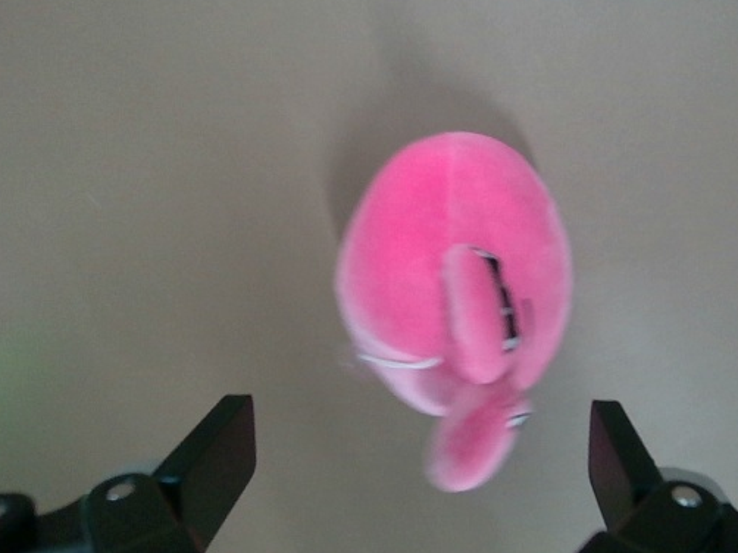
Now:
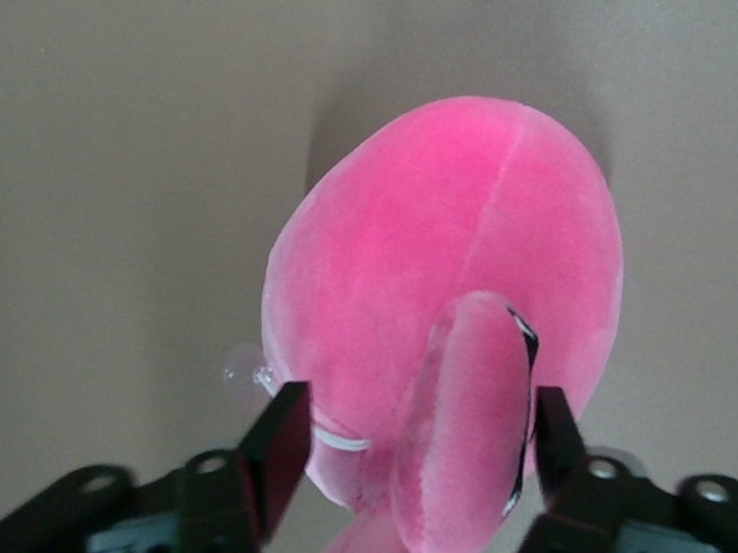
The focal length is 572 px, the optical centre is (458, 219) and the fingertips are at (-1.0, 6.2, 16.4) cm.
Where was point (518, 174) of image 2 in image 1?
[460, 176]
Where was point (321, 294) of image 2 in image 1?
[377, 291]
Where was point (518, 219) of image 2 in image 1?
[469, 202]
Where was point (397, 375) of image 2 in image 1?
[435, 312]
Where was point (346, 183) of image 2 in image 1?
[365, 224]
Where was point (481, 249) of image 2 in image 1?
[454, 227]
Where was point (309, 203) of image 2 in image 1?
[350, 246]
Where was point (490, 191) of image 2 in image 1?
[447, 193]
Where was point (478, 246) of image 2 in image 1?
[452, 226]
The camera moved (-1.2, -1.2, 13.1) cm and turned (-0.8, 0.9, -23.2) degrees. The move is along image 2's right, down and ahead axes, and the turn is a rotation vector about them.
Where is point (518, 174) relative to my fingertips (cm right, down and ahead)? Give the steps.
In image 1: (460, 176)
Lens distortion: small
Corrected for the turn = (460, 176) rotated by (0.8, -0.9, 23.2) degrees = (470, 171)
Shift in x = 470 - 518 = -48 px
Pixels from centre = 470 - 458 = 12 px
Depth = (focal length · move right - pixels from centre · move ahead) / shift = (572 · (-1.2) - 12 · 13.1) / (-48) = (-686.4 - 157.2) / (-48) = -843.6 / (-48) = 17.6 cm
Right of the camera = (x - centre x) · depth / focal length = (518 - 458) · 17.6 / 572 = 1.8 cm
Down from the camera = (y - centre y) · depth / focal length = (174 - 219) · 17.6 / 572 = -1.4 cm
Offset = (right, down, depth) - fingertips = (1.8, -1.4, 17.6) - (-1.0, 6.2, 16.4) = (2.8, -7.6, 1.2) cm
Between the fingers? no
